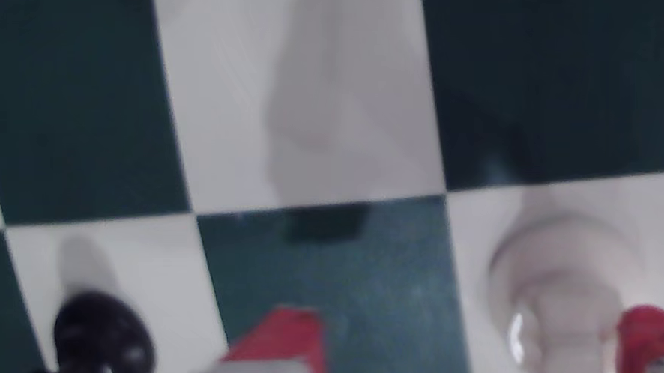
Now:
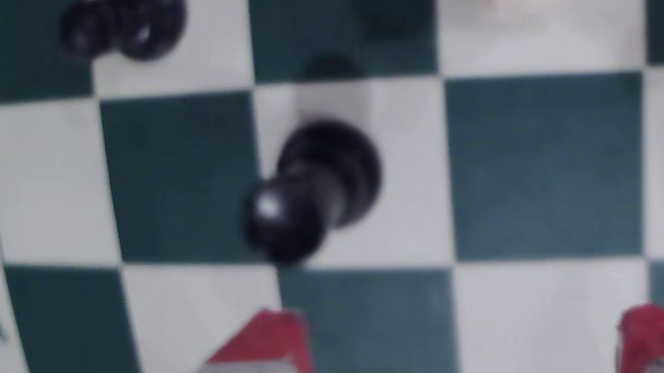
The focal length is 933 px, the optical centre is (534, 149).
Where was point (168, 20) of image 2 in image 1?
[134, 369]
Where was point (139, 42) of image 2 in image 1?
out of view
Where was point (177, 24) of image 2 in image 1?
[145, 368]
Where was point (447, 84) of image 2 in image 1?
out of view
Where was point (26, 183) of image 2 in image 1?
out of view
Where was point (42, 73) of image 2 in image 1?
out of view
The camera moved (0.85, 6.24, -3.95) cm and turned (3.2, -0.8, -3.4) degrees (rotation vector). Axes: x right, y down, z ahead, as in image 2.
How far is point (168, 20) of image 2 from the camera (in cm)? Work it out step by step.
Same point in image 1: (134, 369)
Lens distortion: too large to triangulate
Depth by eye ≈ 16.5 cm
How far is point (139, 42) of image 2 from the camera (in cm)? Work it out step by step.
Same point in image 1: out of view, so can't triangulate
Depth by eye ≈ 16.3 cm
